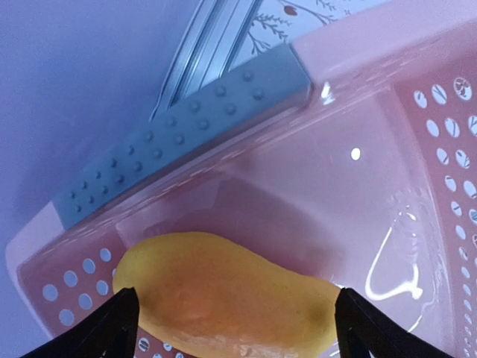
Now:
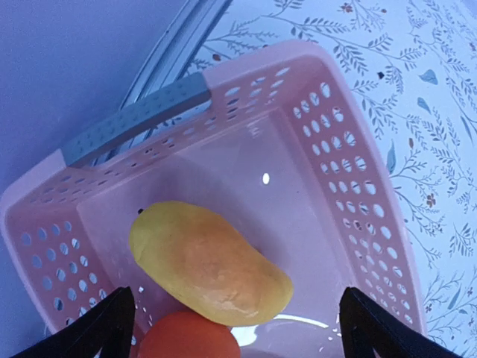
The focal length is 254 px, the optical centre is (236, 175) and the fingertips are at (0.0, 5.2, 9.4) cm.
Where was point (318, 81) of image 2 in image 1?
[475, 62]
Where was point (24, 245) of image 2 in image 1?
[48, 301]
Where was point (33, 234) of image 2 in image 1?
[58, 285]
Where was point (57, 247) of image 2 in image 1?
[93, 287]
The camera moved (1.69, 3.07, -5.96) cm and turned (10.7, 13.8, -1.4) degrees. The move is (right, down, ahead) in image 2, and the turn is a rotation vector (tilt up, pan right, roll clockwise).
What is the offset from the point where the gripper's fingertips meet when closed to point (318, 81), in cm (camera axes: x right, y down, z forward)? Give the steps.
In image 1: (475, 62)
Lens distortion: too large to triangulate
Depth ≈ 13.0 cm
Right of the camera ≈ 4.6 cm
Down from the camera ≈ -5.2 cm
Offset = (right, down, depth) - fingertips = (4.6, -5.2, 13.0) - (0.0, 5.2, 9.4) = (4.6, -10.4, 3.6) cm
Between the fingers? no
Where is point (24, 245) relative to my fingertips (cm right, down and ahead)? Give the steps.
In image 1: (48, 301)
Lens distortion: too large to triangulate
Depth ≈ 11.3 cm
Right of the camera ≈ -12.8 cm
Down from the camera ≈ 4.2 cm
Offset = (right, down, depth) - fingertips = (-12.8, 4.2, 11.3) - (0.0, 5.2, 9.4) = (-12.8, -1.0, 1.9) cm
Between the fingers? no
